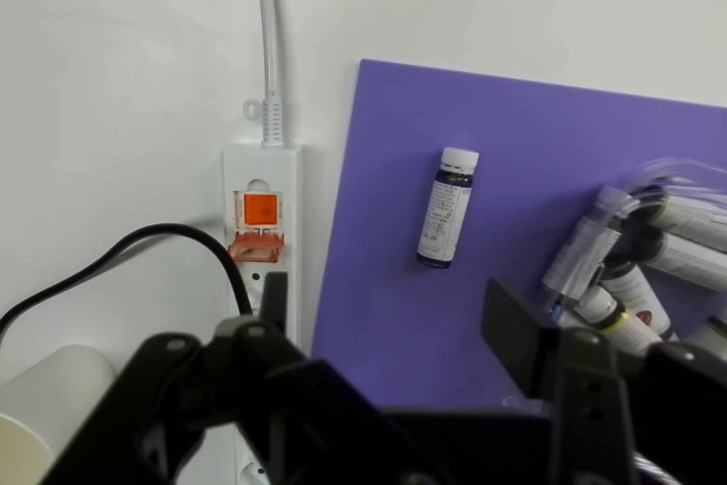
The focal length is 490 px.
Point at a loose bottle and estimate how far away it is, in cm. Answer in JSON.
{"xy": [444, 216], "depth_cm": 31.9}
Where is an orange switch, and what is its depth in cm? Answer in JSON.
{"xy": [260, 208], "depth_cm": 31.9}
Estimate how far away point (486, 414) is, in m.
0.097
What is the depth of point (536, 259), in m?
0.342
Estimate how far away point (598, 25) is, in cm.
29.9
